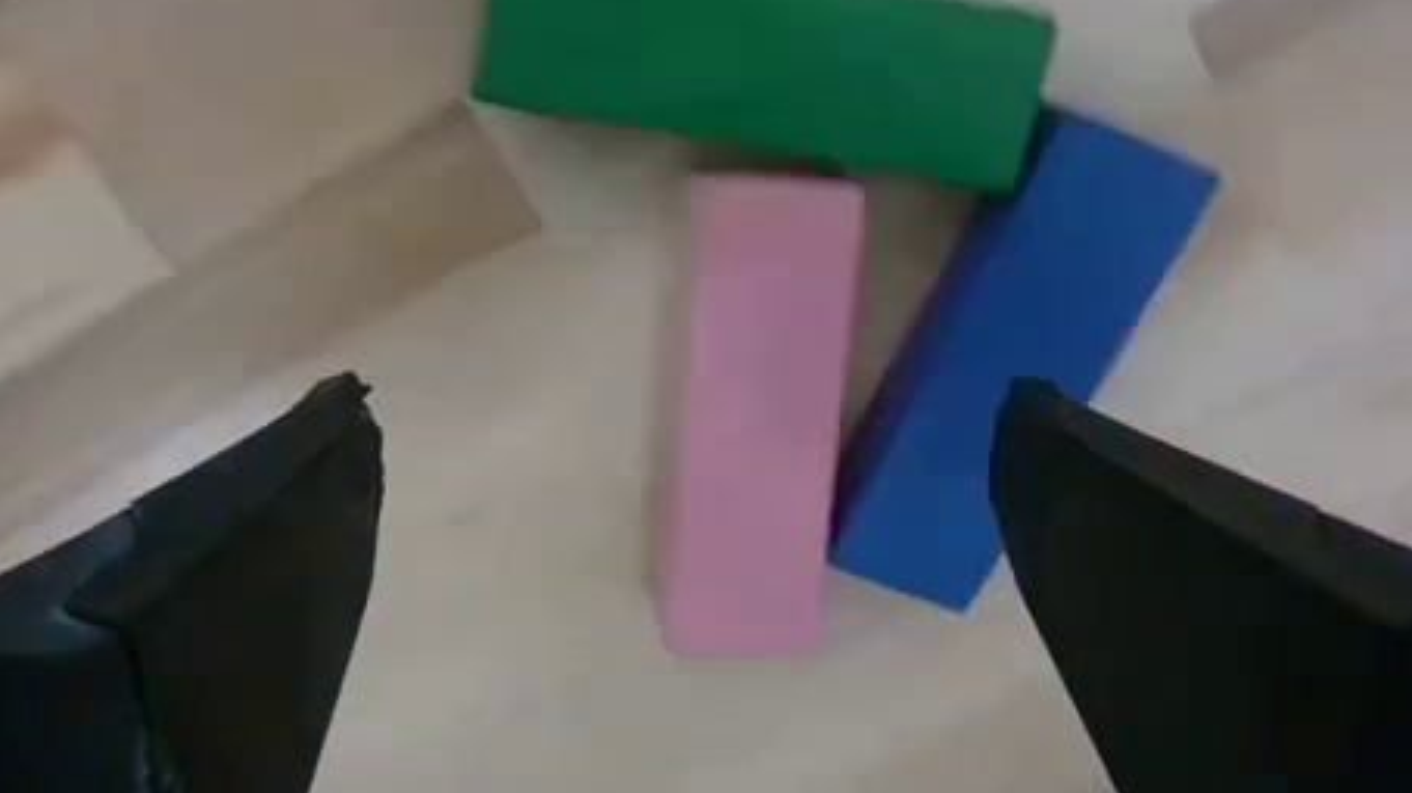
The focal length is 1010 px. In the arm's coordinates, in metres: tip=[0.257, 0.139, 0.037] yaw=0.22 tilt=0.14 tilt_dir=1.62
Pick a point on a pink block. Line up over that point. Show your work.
Pink block: at (772, 268)
Going straight down, the gripper lands at: (661, 313)
Error right in the picture: about 0.015 m
Error up in the picture: about 0.010 m
Picture right, in the arm's axes = (cos(yaw), sin(yaw)) = (cos(0.22), sin(0.22)) = (0.976, 0.218)
Picture up, in the arm's axes = (-sin(yaw), cos(yaw)) = (-0.218, 0.976)
Move = error right * picture right + error up * picture up = 0.015 * (0.976, 0.218) + 0.010 * (-0.218, 0.976) = (0.012, 0.013) m
Goal = tip + move = (0.257, 0.139) + (0.012, 0.013) = (0.269, 0.152) m
Length of the move = sqrt(0.012^2 + 0.013^2) = 0.018 m
Lined up before moving (within 0.02 m)? 0.018 < 0.02, so yes
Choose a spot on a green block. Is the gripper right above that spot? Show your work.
Green block: at (782, 57)
Going straight down, the gripper lands at: (661, 313)
Error right in the picture: about 0.014 m
Error up in the picture: about 0.039 m
Picture right, in the arm's axes = (cos(yaw), sin(yaw)) = (cos(0.22), sin(0.22)) = (0.976, 0.218)
Picture up, in the arm's axes = (-sin(yaw), cos(yaw)) = (-0.218, 0.976)
Move = error right * picture right + error up * picture up = 0.014 * (0.976, 0.218) + 0.039 * (-0.218, 0.976) = (0.005, 0.041) m
Goal = tip + move = (0.257, 0.139) + (0.005, 0.041) = (0.262, 0.180) m
Length of the move = sqrt(0.005^2 + 0.041^2) = 0.041 m
Lined up (within 0.02 m)? 0.041 >= 0.02, so no
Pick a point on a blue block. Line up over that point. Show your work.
Blue block: at (1065, 253)
Going straight down, the gripper lands at: (661, 313)
Error right in the picture: about 0.054 m
Error up in the picture: about 0.013 m
Picture right, in the arm's axes = (cos(yaw), sin(yaw)) = (cos(0.22), sin(0.22)) = (0.976, 0.218)
Picture up, in the arm's axes = (-sin(yaw), cos(yaw)) = (-0.218, 0.976)
Move = error right * picture right + error up * picture up = 0.054 * (0.976, 0.218) + 0.013 * (-0.218, 0.976) = (0.050, 0.024) m
Goal = tip + move = (0.257, 0.139) + (0.050, 0.024) = (0.307, 0.163) m
Length of the move = sqrt(0.050^2 + 0.024^2) = 0.055 m
Lined up before moving (within 0.02 m)? 0.055 >= 0.02, so no
